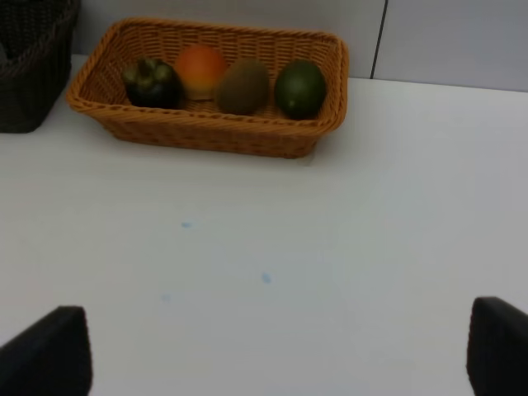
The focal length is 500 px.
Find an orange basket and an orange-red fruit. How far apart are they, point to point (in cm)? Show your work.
Orange basket: pixel (199, 127), depth ≈ 52.1 cm
Orange-red fruit: pixel (200, 68), depth ≈ 60.4 cm
Offset in the image plane ≈ 8.3 cm
Depth offset = 60.4 - 52.1 = 8.3 cm
Straight-line distance = √(offset in the image plane² + depth offset²) = √(8.3² + 8.3²) = 11.7 cm
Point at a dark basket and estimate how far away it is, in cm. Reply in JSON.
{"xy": [35, 26], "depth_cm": 68.1}
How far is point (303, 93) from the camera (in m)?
0.576
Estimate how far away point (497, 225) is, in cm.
51.5
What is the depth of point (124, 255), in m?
0.477
